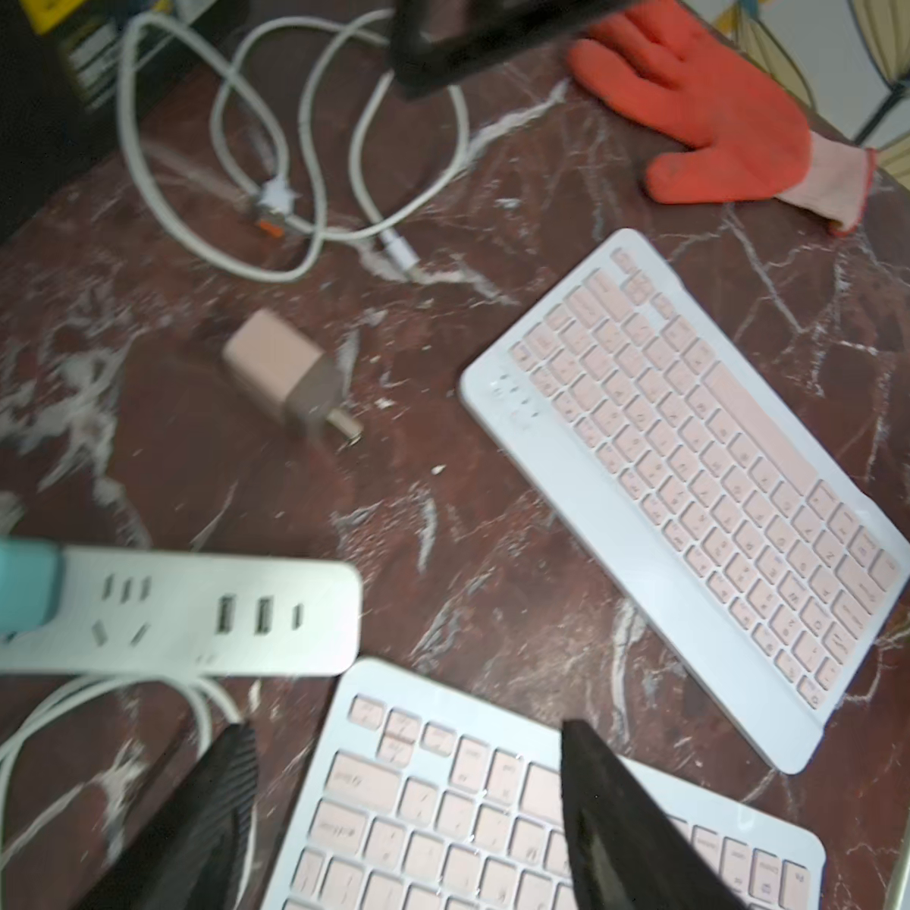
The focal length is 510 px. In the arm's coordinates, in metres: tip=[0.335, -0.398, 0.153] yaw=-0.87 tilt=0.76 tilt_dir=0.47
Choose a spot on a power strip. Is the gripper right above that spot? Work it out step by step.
Power strip: pixel (186, 614)
Where the gripper would land: (344, 668)
Offset right in the image ≈ -0.059 m
Offset up in the image ≈ 0.018 m
Image right, in the arm's axes = (cos(yaw), sin(yaw)) = (cos(-0.87), sin(-0.87)) = (0.645, -0.764)
Image up, in the arm's axes = (-sin(yaw), cos(yaw)) = (0.764, 0.645)
Move = offset right × image right + offset up × image up = -0.059 × (0.645, -0.764) + 0.018 × (0.764, 0.645) = (-0.024, 0.057) m
Target = tip + move = (0.335, -0.398) + (-0.024, 0.057) = (0.311, -0.341) m
Distance to move = √((-0.024)² + 0.057²) = 0.062 m
Lined up (within 0.02 m)? 0.062 ≥ 0.02, so no
